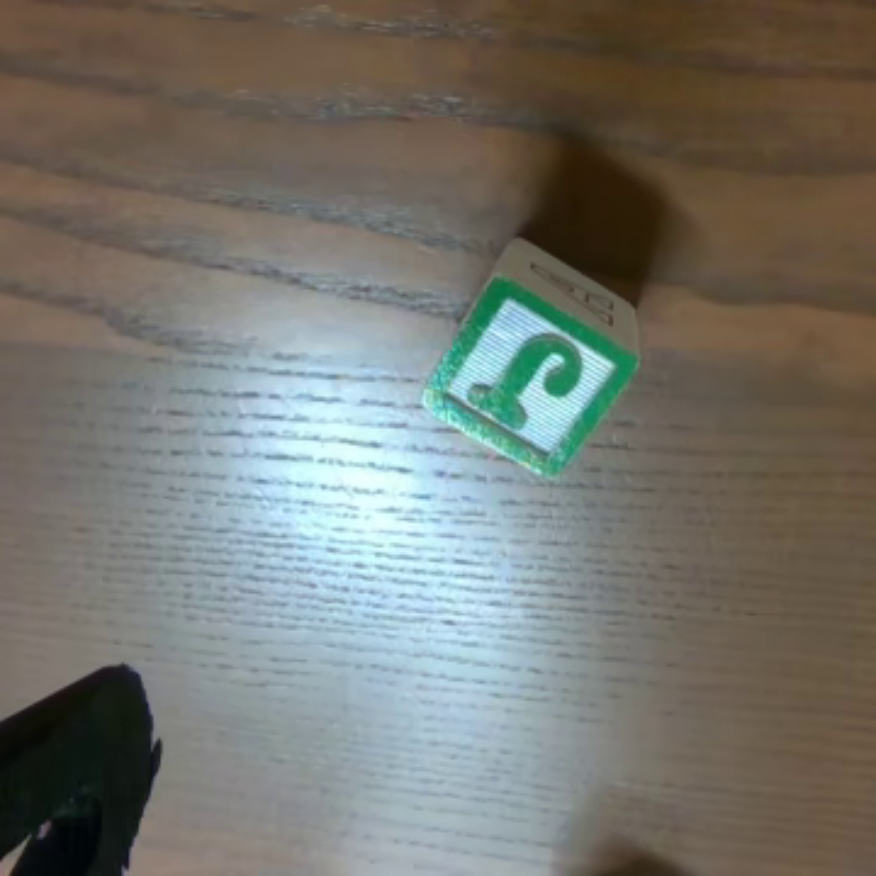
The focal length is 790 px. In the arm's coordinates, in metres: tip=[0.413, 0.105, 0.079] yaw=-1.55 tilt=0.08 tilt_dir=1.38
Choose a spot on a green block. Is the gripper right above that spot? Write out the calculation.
Green block: pixel (531, 373)
Going straight down, the gripper lands at: (549, 492)
Error right in the picture ~ -0.004 m
Error up in the picture ~ 0.024 m
Picture right, in the arm's axes = (cos(yaw), sin(yaw)) = (cos(-1.55), sin(-1.55)) = (0.021, -1.000)
Picture up, in the arm's axes = (-sin(yaw), cos(yaw)) = (1.000, 0.021)
Move = error right * picture right + error up * picture up = -0.004 * (0.021, -1.000) + 0.024 * (1.000, 0.021) = (0.024, 0.005) m
New position = tip + move = (0.413, 0.105) + (0.024, 0.005) = (0.437, 0.110) m
Distance to move = sqrt(0.024**2 + 0.005**2) = 0.025 m
Lined up (within 0.02 m)? 0.025 >= 0.02, so no
